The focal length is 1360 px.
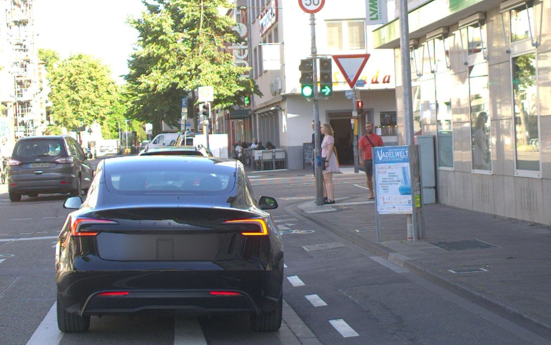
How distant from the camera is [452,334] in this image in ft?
34.9

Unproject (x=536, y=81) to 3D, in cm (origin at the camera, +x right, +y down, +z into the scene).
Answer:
(390, -135, 2034)

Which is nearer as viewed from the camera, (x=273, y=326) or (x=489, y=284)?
(x=273, y=326)

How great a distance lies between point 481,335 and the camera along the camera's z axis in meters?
10.4

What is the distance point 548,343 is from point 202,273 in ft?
8.45

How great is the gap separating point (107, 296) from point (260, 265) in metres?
1.17

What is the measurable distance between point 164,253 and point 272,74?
60605 mm

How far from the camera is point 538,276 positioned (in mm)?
13570

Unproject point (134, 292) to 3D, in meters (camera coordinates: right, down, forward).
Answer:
(-1.04, 0.88, 10.02)

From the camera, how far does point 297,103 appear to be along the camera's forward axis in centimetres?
5858

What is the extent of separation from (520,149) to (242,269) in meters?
11.4

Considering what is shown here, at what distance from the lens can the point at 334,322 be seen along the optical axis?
11849mm

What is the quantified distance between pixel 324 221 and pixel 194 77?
3748cm

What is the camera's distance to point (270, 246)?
1021 centimetres

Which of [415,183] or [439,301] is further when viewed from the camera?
[415,183]

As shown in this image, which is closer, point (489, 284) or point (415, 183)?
point (489, 284)

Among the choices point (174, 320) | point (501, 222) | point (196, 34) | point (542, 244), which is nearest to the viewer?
point (174, 320)

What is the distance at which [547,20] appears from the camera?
18.9 metres

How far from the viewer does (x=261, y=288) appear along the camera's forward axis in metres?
10.3

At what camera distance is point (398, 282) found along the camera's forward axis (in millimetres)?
14470

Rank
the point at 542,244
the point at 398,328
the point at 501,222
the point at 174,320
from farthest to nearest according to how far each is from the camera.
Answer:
the point at 501,222 > the point at 542,244 > the point at 398,328 > the point at 174,320

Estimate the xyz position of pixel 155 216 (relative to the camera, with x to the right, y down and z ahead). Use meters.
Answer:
(-0.90, 0.33, 10.14)

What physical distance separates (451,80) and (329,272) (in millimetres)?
10791
